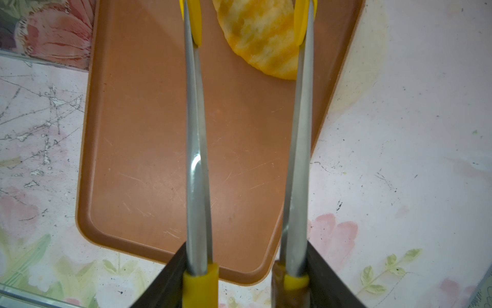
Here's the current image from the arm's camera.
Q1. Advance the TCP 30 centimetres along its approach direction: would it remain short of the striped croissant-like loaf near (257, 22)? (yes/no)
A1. No.

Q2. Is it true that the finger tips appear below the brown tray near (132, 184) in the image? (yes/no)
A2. Yes.

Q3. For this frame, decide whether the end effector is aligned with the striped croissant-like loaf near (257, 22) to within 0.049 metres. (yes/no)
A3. No.

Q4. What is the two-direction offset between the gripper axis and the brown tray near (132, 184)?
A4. It's 14.9 centimetres to the left and 5.1 centimetres down.

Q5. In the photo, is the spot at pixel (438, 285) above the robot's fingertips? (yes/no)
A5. No.

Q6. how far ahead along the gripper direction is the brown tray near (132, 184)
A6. 12.1 centimetres forward.

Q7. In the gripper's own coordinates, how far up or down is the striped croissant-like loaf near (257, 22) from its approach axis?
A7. The gripper should go 11.4 centimetres up.

